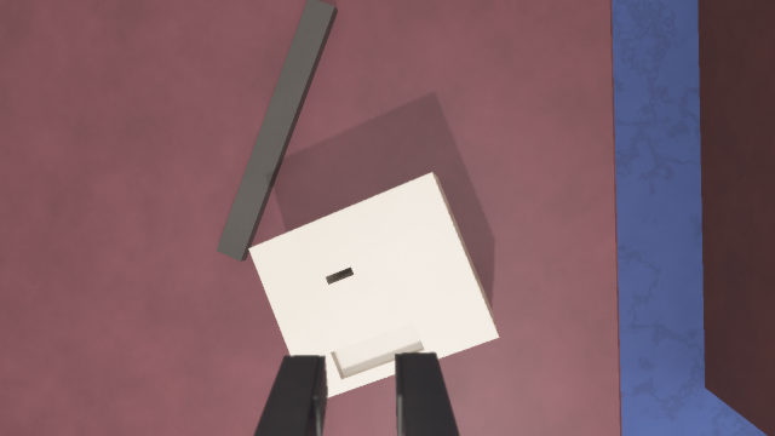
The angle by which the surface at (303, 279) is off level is 0°.
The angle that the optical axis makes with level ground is 81°.
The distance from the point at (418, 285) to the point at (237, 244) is 16cm.
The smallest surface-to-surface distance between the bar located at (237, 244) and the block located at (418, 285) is 3cm.
